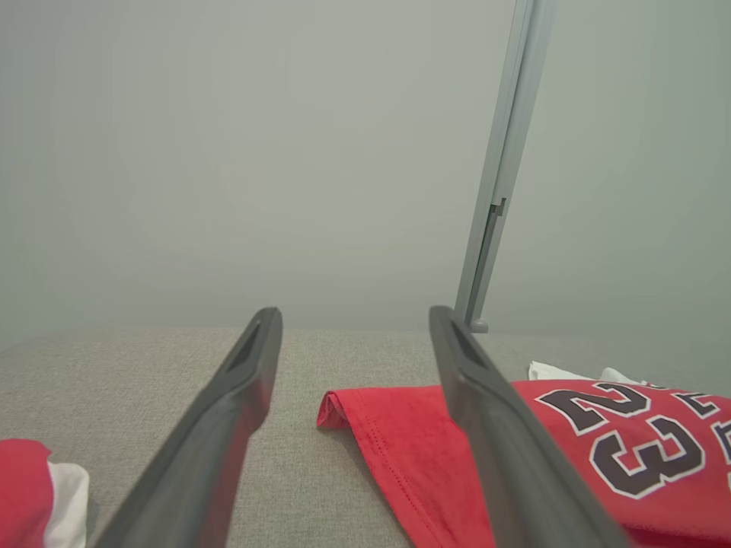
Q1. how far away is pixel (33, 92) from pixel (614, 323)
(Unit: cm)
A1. Close to 118.0 cm.

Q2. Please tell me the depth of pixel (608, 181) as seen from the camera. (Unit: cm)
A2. 72.2 cm, roughly.

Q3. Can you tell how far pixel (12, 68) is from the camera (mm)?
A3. Somewhere near 532 mm.

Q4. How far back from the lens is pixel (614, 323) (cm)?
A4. About 85.6 cm.

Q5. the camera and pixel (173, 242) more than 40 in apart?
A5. no

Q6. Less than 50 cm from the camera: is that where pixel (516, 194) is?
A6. no

